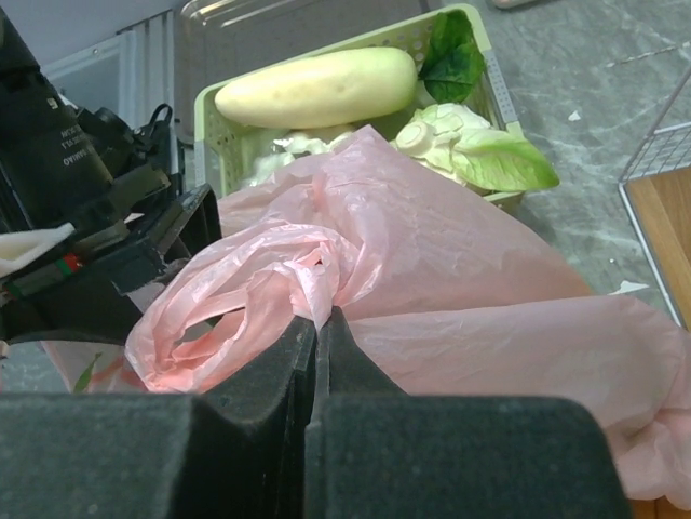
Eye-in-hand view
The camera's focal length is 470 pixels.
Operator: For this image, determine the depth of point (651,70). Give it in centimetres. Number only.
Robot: 46
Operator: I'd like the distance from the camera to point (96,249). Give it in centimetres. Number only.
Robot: 19
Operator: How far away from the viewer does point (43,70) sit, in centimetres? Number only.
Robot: 71
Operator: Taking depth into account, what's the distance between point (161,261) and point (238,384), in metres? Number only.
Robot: 0.12
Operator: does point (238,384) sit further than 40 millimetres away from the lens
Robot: yes
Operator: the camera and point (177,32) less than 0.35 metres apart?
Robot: no
